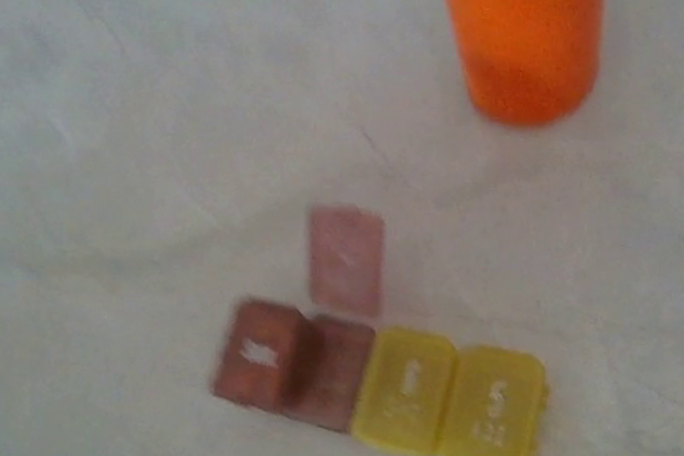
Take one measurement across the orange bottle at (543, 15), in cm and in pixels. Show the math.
Physical size ≈ 4.9 cm
Opposite edges: (451, 15), (602, 15)
Apparent size = 602 - 451 = 151 px
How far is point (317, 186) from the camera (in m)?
0.278
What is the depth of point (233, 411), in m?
0.261
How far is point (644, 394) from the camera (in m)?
0.220
